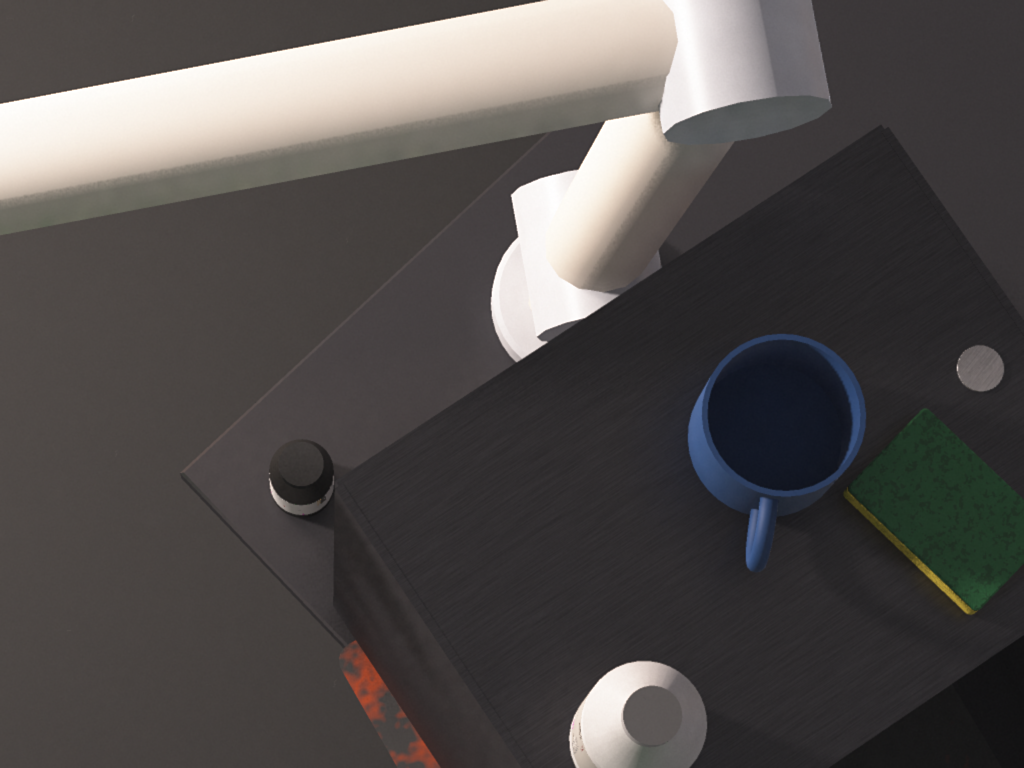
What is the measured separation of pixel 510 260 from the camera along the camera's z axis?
2613 millimetres

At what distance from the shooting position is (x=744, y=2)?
1918 mm

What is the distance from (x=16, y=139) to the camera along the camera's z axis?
1.946 metres

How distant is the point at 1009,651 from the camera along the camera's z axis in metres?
2.586

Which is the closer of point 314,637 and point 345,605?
point 345,605

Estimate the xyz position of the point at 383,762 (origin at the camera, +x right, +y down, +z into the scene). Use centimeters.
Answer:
(-10.9, 32.2, 320.7)

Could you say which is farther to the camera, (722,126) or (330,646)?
(330,646)

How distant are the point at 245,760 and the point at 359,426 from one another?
2.163 ft

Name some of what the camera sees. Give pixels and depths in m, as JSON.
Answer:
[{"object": "bottle", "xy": [301, 478], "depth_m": 2.511}]

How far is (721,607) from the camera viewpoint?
2058 mm

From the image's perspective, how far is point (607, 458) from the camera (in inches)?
81.47

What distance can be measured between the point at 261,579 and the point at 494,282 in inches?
27.22

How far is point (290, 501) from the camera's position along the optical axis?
2.541 meters

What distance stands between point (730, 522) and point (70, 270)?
51.77 inches

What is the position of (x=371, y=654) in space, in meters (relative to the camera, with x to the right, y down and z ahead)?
(-0.095, 0.183, 2.543)

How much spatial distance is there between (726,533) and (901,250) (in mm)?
188

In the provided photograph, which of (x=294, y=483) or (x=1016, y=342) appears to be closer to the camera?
(x=1016, y=342)

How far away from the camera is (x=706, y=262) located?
209.1 cm
